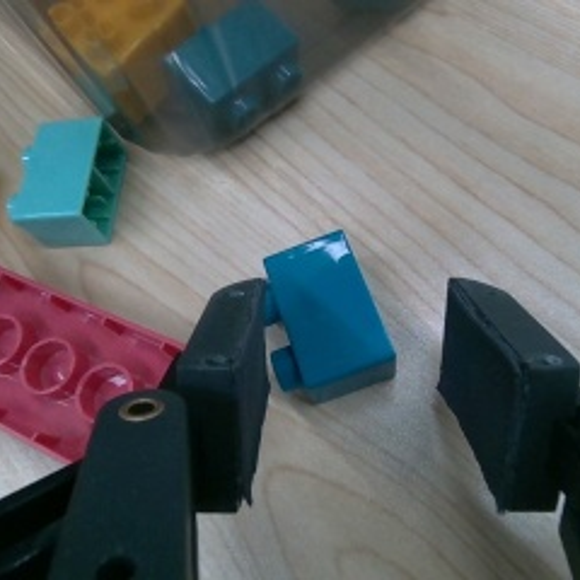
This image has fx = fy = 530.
Seen from the camera, does reaching the dark blue block at [327, 317] from its left put the hand between the teal block at [61, 182] and the dark blue block at [327, 317]?
=> yes
In Hebrew reading order, which of the teal block at [61, 182] or the dark blue block at [327, 317] would be read first?
=> the dark blue block
Suppose the image is mirrored across its horizontal midline. Is the flat red plate at [37, 356] then right or left of centre?
=> left
In image coordinates where y increases downward, which object has the smaller y value: the dark blue block at [327, 317] or the teal block at [61, 182]?
=> the teal block
